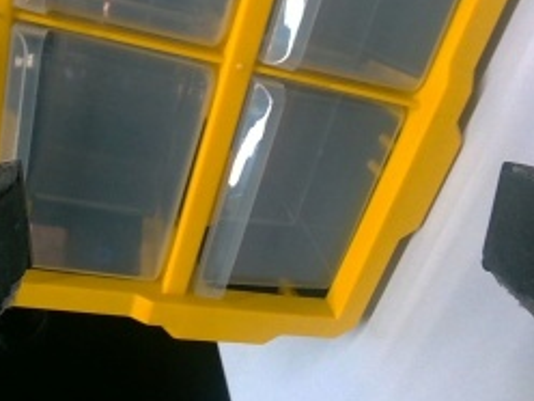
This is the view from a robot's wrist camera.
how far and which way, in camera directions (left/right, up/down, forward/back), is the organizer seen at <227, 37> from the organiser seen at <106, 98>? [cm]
right 5.0, up 2.4, back 0.3
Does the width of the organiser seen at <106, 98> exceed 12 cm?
no
